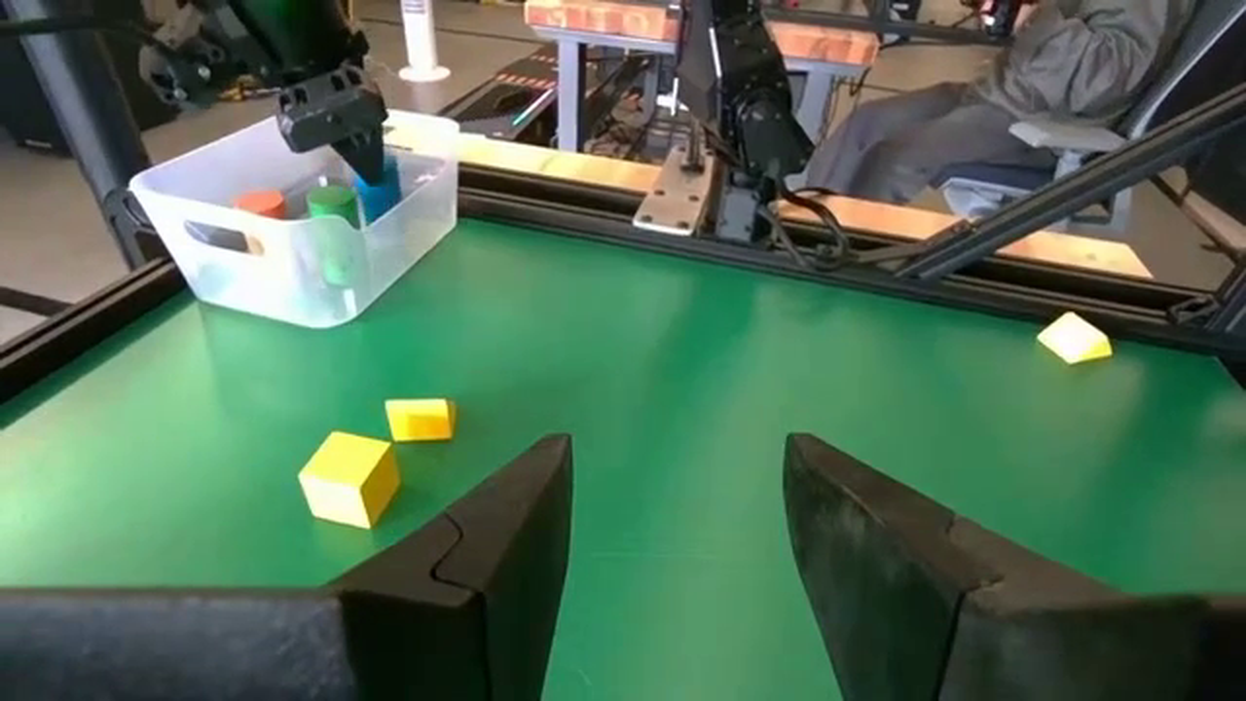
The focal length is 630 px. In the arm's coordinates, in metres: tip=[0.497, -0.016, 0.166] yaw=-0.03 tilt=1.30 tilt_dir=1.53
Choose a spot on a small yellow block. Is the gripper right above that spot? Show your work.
Small yellow block: at (1071, 337)
Spot straight below the gripper: below the picture
Gap right in the picture ≈ 0.304 m
Gap up in the picture ≈ 0.282 m
Picture right, in the arm's axes = (cos(yaw), sin(yaw)) = (cos(-0.03), sin(-0.03)) = (1.000, -0.030)
Picture up, in the arm's axes = (-sin(yaw), cos(yaw)) = (0.030, 1.000)
Move = gap right × picture right + gap up × picture up = 0.304 × (1.000, -0.030) + 0.282 × (0.030, 1.000) = (0.312, 0.273) m
Goal = tip + move = (0.497, -0.016) + (0.312, 0.273) = (0.809, 0.257) m
Distance to move = √(0.312² + 0.273²) = 0.415 m
Lined up (within 0.02 m)? 0.415 ≥ 0.02, so no
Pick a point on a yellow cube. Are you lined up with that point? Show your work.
Yellow cube: at (347, 478)
Spot straight below the gripper: below the picture
Gap right in the picture ≈ -0.126 m
Gap up in the picture ≈ 0.112 m
Picture right, in the arm's axes = (cos(yaw), sin(yaw)) = (cos(-0.03), sin(-0.03)) = (1.000, -0.030)
Picture up, in the arm's axes = (-sin(yaw), cos(yaw)) = (0.030, 1.000)
Move = gap right × picture right + gap up × picture up = -0.126 × (1.000, -0.030) + 0.112 × (0.030, 1.000) = (-0.123, 0.116) m
Goal = tip + move = (0.497, -0.016) + (-0.123, 0.116) = (0.374, 0.100) m
Distance to move = √((-0.123)² + 0.116²) = 0.169 m
Lined up (within 0.02 m)? 0.169 ≥ 0.02, so no
